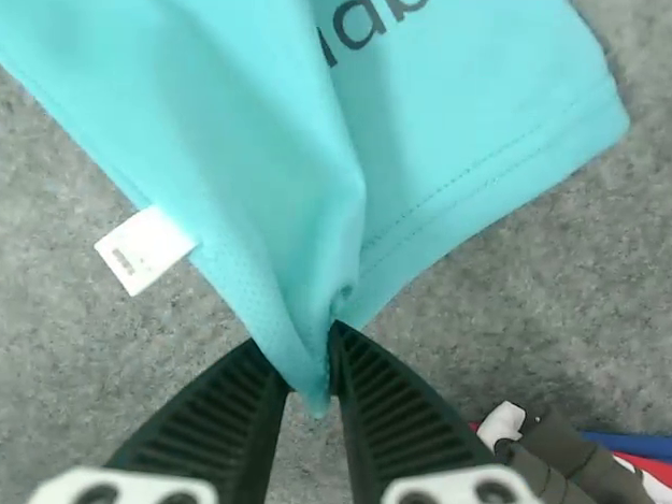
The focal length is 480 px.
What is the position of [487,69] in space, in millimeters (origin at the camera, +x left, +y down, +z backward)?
(-45, -54, -143)

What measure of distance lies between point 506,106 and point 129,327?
15.8cm

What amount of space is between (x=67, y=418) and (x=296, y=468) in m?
0.099

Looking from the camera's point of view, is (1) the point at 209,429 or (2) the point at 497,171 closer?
(1) the point at 209,429

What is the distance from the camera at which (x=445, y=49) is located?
14.2cm

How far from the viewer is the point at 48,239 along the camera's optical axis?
17.7 centimetres

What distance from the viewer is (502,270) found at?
182 millimetres

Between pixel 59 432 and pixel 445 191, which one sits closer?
pixel 445 191

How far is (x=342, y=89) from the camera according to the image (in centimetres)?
14.6

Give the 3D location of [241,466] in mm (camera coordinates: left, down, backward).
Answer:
(16, 36, -83)

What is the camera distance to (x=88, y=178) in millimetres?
170

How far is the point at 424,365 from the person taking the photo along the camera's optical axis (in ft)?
0.664

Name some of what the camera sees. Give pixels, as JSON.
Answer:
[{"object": "white tag", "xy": [146, 249]}]

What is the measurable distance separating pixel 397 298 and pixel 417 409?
0.094 meters

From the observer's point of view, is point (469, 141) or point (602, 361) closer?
point (469, 141)

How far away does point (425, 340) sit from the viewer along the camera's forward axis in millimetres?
197

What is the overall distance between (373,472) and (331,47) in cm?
11.8

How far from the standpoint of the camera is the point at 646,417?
212mm
